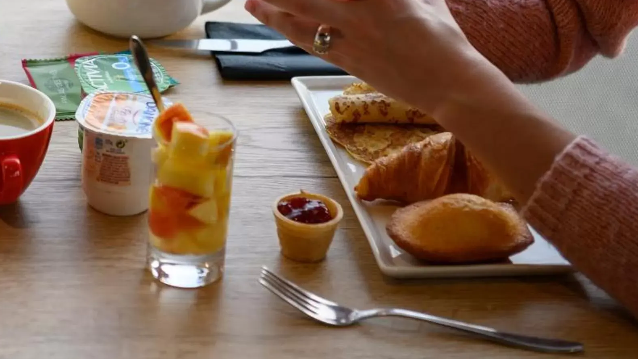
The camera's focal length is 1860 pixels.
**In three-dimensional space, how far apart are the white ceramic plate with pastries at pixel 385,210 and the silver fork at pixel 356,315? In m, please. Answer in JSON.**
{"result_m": 0.120}

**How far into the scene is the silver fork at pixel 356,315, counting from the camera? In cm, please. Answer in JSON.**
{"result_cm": 108.0}

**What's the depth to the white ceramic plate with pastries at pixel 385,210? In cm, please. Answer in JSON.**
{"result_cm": 118.3}

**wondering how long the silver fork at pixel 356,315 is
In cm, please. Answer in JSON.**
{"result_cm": 18.9}

